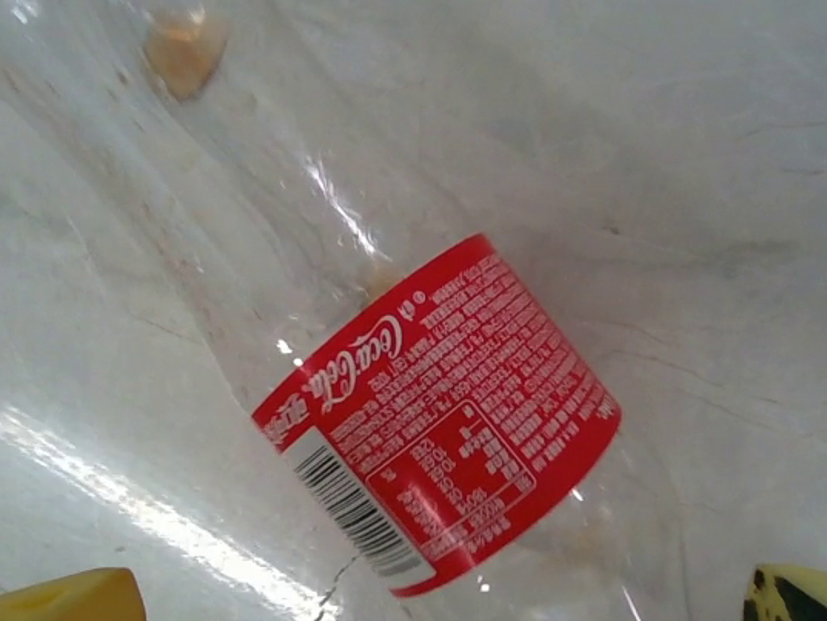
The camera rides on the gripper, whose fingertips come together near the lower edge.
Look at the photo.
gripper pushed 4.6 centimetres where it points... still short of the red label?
No.
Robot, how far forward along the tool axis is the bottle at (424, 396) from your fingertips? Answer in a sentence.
The approach-axis offset between the TCP and the bottle is 2.0 centimetres.
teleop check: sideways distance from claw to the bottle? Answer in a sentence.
The lateral move that lines the hand up with the bottle is 0.3 centimetres to the left.
